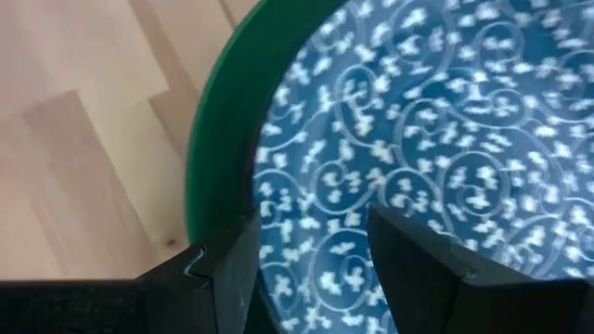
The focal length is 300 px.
In the camera's picture, would you move the gripper up or down to point at the green plate seen at (218, 122)?
Options: down | up
up
Is the green plate seen at (218, 122) on the left or right of the gripper as seen in the photo?
Options: left | right
left
Find the depth of the green plate seen at (218, 122).
Options: 12 centimetres | 23 centimetres
12 centimetres
